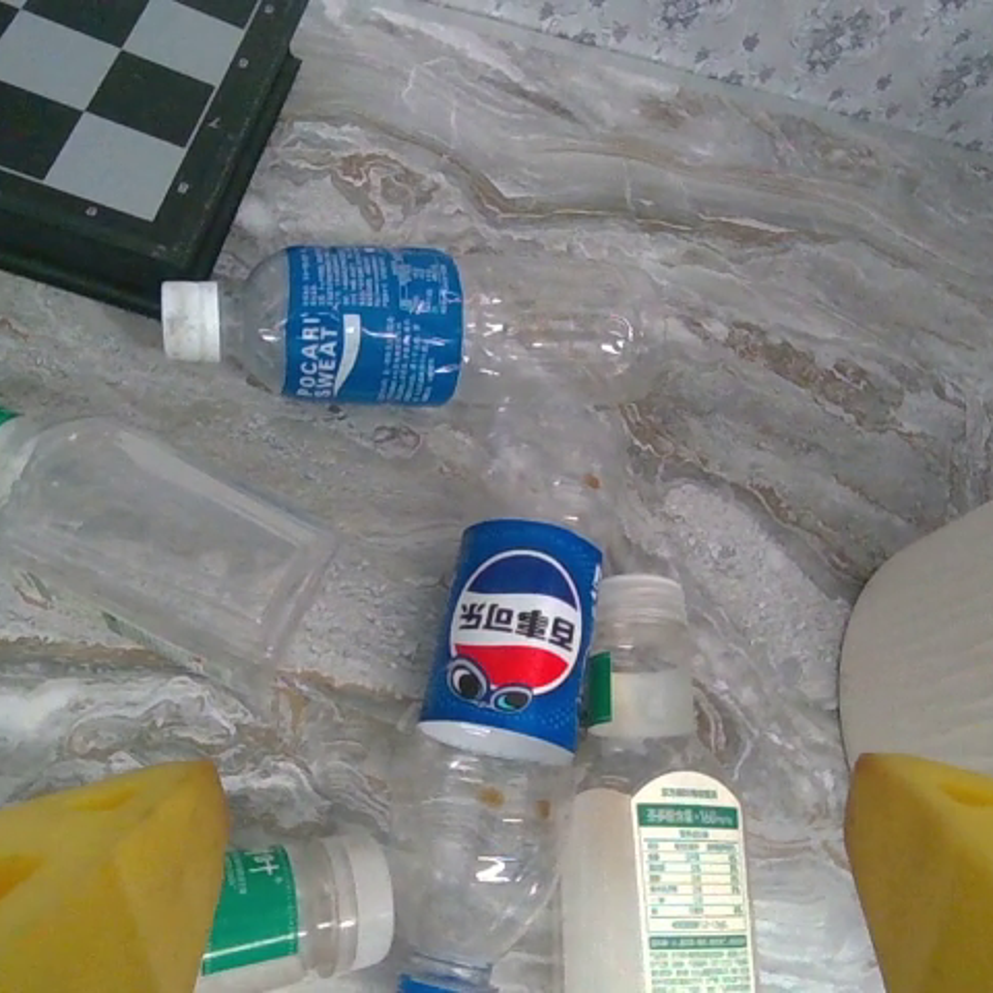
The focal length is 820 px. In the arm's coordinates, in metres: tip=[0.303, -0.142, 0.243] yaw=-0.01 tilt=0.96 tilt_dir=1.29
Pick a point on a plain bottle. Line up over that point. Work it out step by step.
Plain bottle: pixel (472, 849)
Spot straight below the gripper: (319, 862)
Offset right in the image ≈ 0.051 m
Offset up in the image ≈ 0.006 m
Image right, in the arm's axes = (cos(yaw), sin(yaw)) = (cos(-0.01), sin(-0.01)) = (1.000, -0.010)
Image up, in the arm's axes = (-sin(yaw), cos(yaw)) = (0.010, 1.000)
Move = offset right · image right + offset up · image up = 0.051 · (1.000, -0.010) + 0.006 · (0.010, 1.000) = (0.051, 0.005) m
Target = tip + move = (0.303, -0.142) + (0.051, 0.005) = (0.354, -0.137) m
Length of the move = √(0.051² + 0.005²) = 0.051 m
Lined up before moving (within 0.02 m)? 0.051 ≥ 0.02, so no
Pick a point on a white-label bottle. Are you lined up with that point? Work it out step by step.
White-label bottle: pixel (654, 828)
Spot straight below the gripper: (319, 862)
Offset right in the image ≈ 0.105 m
Offset up in the image ≈ 0.011 m
Image right, in the arm's axes = (cos(yaw), sin(yaw)) = (cos(-0.01), sin(-0.01)) = (1.000, -0.010)
Image up, in the arm's axes = (-sin(yaw), cos(yaw)) = (0.010, 1.000)
Move = offset right · image right + offset up · image up = 0.105 · (1.000, -0.010) + 0.011 · (0.010, 1.000) = (0.105, 0.010) m
Target = tip + move = (0.303, -0.142) + (0.105, 0.010) = (0.408, -0.132) m
Length of the move = √(0.105² + 0.010²) = 0.105 m
Lined up (within 0.02 m)? 0.105 ≥ 0.02, so no
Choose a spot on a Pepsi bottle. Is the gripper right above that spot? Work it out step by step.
Pepsi bottle: pixel (512, 632)
Spot straight below the gripper: (319, 862)
Offset right in the image ≈ 0.054 m
Offset up in the image ≈ 0.074 m
Image right, in the arm's axes = (cos(yaw), sin(yaw)) = (cos(-0.01), sin(-0.01)) = (1.000, -0.010)
Image up, in the arm's axes = (-sin(yaw), cos(yaw)) = (0.010, 1.000)
Move = offset right · image right + offset up · image up = 0.054 · (1.000, -0.010) + 0.074 · (0.010, 1.000) = (0.055, 0.073) m
Target = tip + move = (0.303, -0.142) + (0.055, 0.073) = (0.358, -0.069) m
Length of the move = √(0.055² + 0.073²) = 0.091 m
Lined up (within 0.02 m)? 0.091 ≥ 0.02, so no
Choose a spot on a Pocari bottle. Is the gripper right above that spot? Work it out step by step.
Pocari bottle: pixel (358, 327)
Spot straight below the gripper: (319, 862)
Offset right in the image ≈ -0.009 m (as if seen from straight overhead; perspective puts the point's pixel right of the landing spot)
Offset up in the image ≈ 0.185 m
Image right, in the arm's axes = (cos(yaw), sin(yaw)) = (cos(-0.01), sin(-0.01)) = (1.000, -0.010)
Image up, in the arm's axes = (-sin(yaw), cos(yaw)) = (0.010, 1.000)
Move = offset right · image right + offset up · image up = -0.009 · (1.000, -0.010) + 0.185 · (0.010, 1.000) = (-0.007, 0.185) m
Target = tip + move = (0.303, -0.142) + (-0.007, 0.185) = (0.296, 0.043) m
Length of the move = √((-0.007)² + 0.185²) = 0.185 m
Lined up (within 0.02 m)? 0.185 ≥ 0.02, so no
